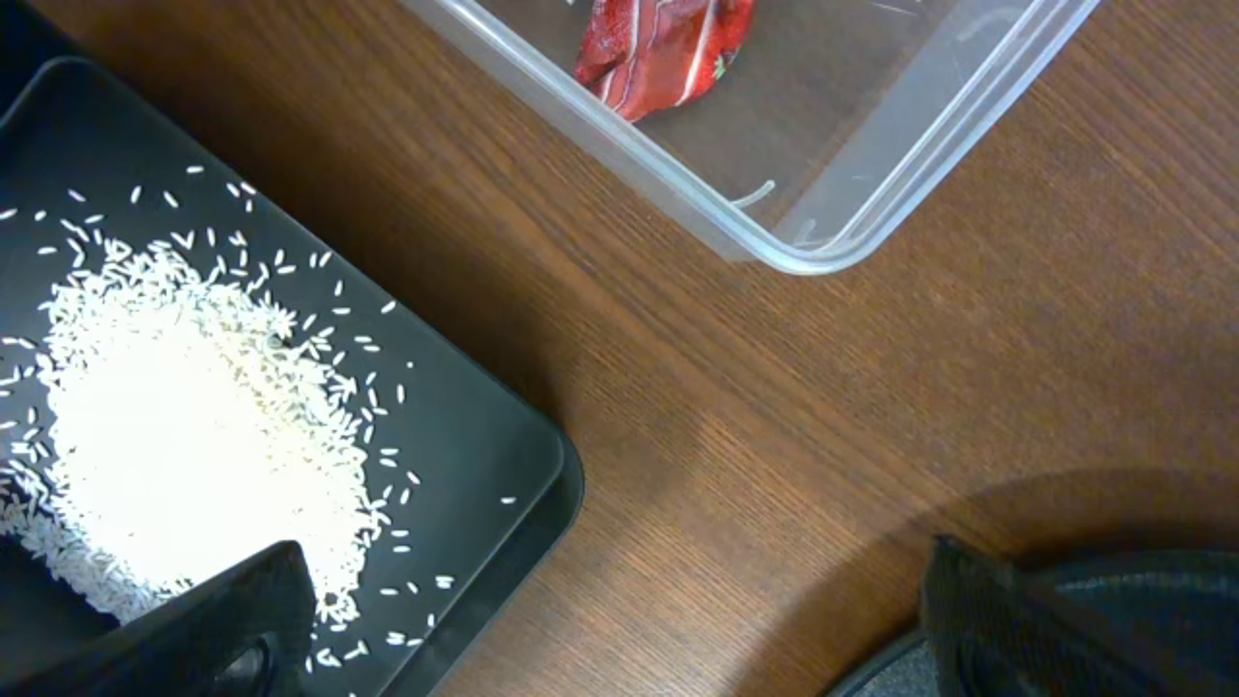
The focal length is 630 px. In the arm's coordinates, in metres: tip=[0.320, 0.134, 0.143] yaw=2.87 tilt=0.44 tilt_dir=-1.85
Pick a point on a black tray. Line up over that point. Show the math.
Black tray: pixel (88, 142)
Going straight down, the gripper lands at: (618, 429)
Error right in the image ≈ -0.202 m
Error up in the image ≈ 0.109 m
Image right, in the arm's axes = (cos(yaw), sin(yaw)) = (cos(2.87), sin(2.87)) = (-0.963, 0.268)
Image up, in the arm's axes = (-sin(yaw), cos(yaw)) = (-0.268, -0.963)
Move = error right · image right + error up · image up = -0.202 · (-0.963, 0.268) + 0.109 · (-0.268, -0.963) = (0.165, -0.159) m
Target = tip + move = (0.320, 0.134) + (0.165, -0.159) = (0.485, -0.025) m
Length of the move = √(0.165² + (-0.159)²) = 0.229 m
Lined up before moving (within 0.02 m)? 0.229 ≥ 0.02, so no
